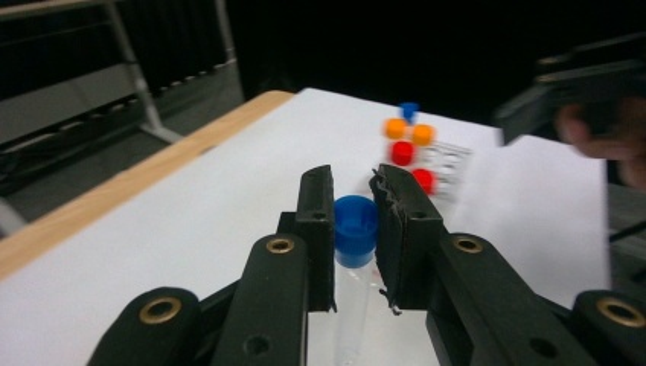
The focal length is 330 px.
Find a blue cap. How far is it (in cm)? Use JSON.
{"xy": [355, 209], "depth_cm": 8.9}
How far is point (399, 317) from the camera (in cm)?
28.0
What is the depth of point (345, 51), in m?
1.121
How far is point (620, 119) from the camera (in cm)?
20.0
